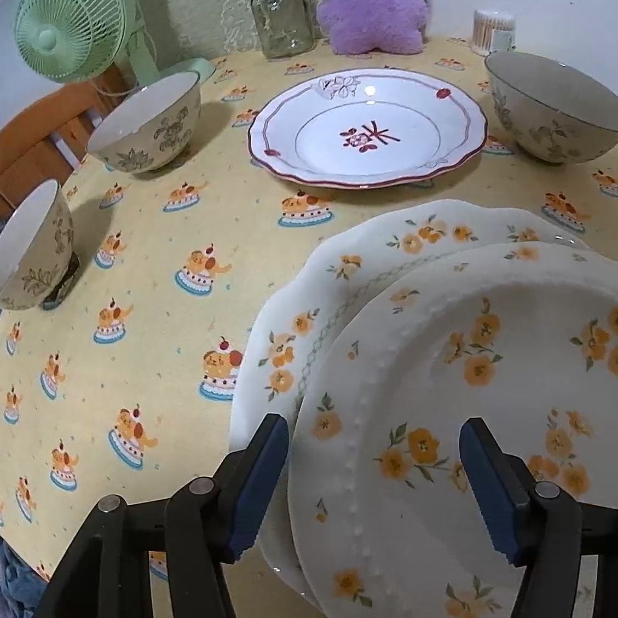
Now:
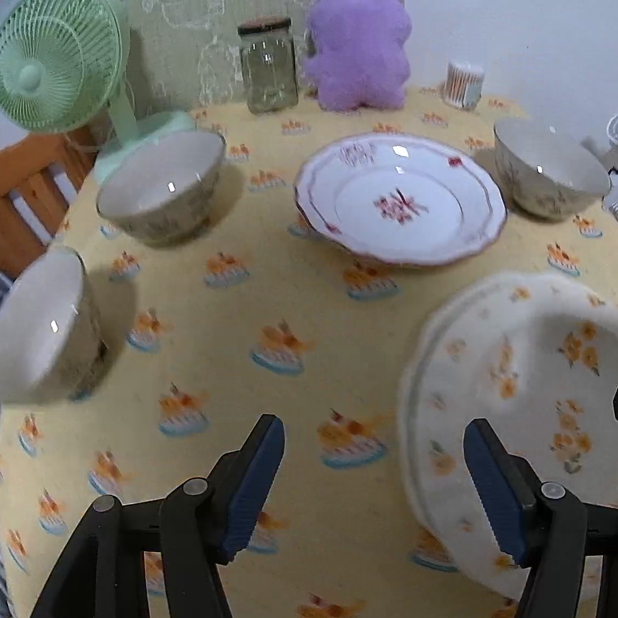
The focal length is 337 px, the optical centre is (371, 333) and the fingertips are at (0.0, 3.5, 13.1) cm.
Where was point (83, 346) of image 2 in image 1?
[45, 259]
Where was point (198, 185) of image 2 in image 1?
[161, 118]
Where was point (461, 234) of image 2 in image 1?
[425, 163]
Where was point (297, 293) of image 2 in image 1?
[233, 219]
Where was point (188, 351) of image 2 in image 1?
[131, 270]
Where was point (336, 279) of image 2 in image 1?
[274, 206]
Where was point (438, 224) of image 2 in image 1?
[404, 153]
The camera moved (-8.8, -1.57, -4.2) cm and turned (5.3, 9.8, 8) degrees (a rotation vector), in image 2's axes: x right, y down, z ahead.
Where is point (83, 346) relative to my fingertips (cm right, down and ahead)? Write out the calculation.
Same point in image 1: (45, 259)
Lens distortion: too large to triangulate
Estimated depth ≈ 16.2 cm
Right of the camera ≈ -19.1 cm
Down from the camera ≈ 0.8 cm
From the fingertips = (right, down, depth) - fingertips = (-19.1, 0.8, 16.2) - (0.0, 3.5, 13.1) = (-19.1, -2.7, 3.1) cm
Is that point where the fingertips would close? no
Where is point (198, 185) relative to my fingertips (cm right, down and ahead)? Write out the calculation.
Same point in image 1: (161, 118)
Lens distortion: too large to triangulate
Estimated depth ≈ 20.8 cm
Right of the camera ≈ -12.8 cm
Down from the camera ≈ -11.0 cm
From the fingertips = (right, down, depth) - fingertips = (-12.8, -11.0, 20.8) - (0.0, 3.5, 13.1) = (-12.8, -14.5, 7.7) cm
Is that point where the fingertips would close? no
